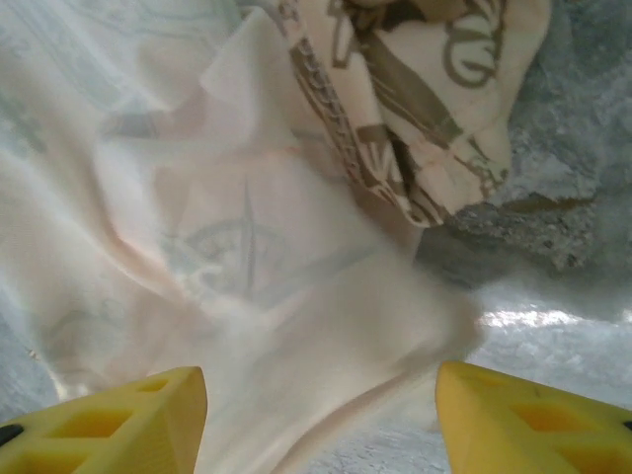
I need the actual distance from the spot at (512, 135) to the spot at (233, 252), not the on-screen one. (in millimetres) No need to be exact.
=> 99 millimetres
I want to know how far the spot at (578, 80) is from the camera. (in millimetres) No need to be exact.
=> 85 millimetres
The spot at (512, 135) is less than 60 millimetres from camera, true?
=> no
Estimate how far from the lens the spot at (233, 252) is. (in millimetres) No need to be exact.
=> 145 millimetres
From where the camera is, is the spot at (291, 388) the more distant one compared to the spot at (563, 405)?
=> yes
